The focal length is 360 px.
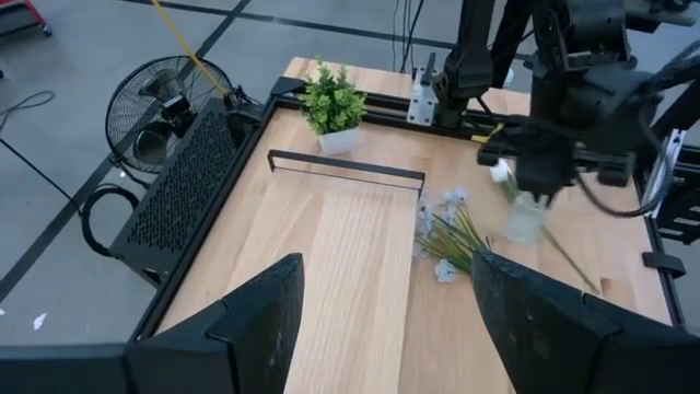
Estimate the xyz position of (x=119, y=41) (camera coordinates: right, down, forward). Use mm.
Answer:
(-1570, -1074, 2358)

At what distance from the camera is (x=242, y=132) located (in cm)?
74.5

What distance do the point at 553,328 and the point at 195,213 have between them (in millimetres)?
983

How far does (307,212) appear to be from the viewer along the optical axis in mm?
444

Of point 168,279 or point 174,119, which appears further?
point 174,119

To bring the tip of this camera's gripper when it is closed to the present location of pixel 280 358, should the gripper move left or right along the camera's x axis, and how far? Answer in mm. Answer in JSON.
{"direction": "left", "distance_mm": 27}

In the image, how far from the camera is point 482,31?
1.872ft

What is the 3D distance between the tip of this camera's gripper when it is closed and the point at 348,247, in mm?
310

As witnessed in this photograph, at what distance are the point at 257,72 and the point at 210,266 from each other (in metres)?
1.926

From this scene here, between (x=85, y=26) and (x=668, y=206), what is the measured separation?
328.9 cm

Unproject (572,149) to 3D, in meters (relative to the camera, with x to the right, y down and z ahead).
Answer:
(0.259, -0.060, 0.414)

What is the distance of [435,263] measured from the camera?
1.848ft

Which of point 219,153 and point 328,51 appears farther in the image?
point 328,51

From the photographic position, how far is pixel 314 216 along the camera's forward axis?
0.441 m

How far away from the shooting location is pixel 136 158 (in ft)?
4.730

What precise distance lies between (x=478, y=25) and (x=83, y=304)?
5.303 ft

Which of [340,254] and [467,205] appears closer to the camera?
[340,254]

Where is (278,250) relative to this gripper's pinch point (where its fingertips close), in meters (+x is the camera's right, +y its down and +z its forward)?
(-0.097, 0.039, 0.306)

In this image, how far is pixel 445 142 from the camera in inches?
28.00

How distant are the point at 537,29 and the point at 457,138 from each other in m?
0.335

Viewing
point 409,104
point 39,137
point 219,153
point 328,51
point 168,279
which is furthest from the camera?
point 328,51

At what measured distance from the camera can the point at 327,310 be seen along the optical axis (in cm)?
37.7

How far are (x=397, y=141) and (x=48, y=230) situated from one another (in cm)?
165.8

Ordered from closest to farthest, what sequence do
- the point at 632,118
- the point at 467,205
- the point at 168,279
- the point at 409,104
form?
1. the point at 632,118
2. the point at 168,279
3. the point at 467,205
4. the point at 409,104

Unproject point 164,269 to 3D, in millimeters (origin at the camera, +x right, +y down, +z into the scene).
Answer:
(-461, 169, 862)

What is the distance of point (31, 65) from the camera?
2.196 meters

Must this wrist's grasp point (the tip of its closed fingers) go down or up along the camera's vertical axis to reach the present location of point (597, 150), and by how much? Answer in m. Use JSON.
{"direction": "up", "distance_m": 0.072}
